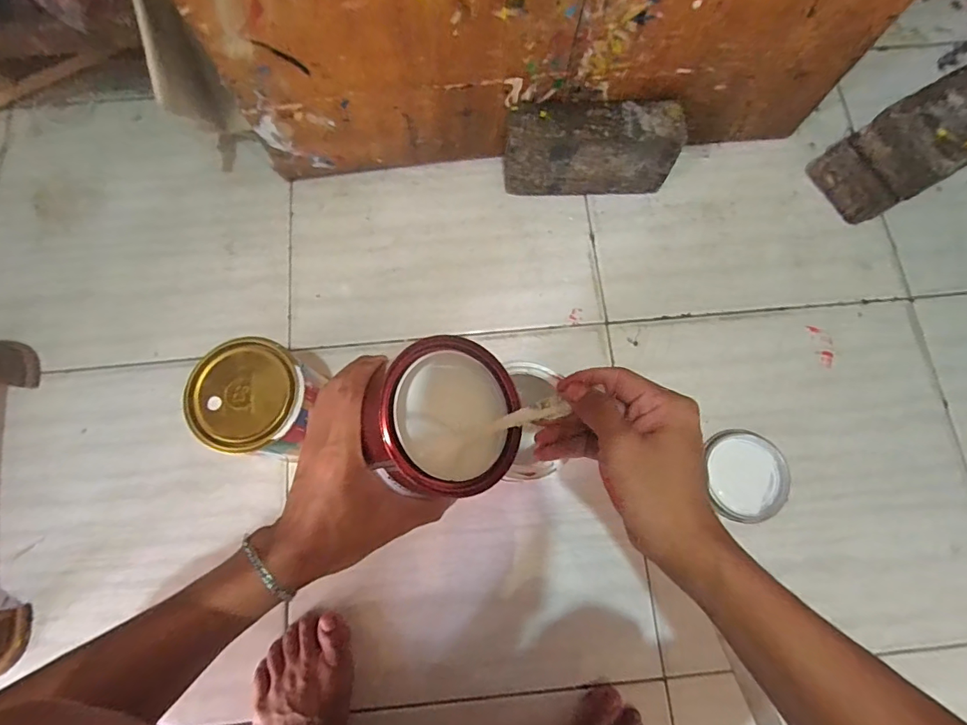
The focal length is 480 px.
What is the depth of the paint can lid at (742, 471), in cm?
57.4
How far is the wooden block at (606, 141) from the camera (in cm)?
62.8
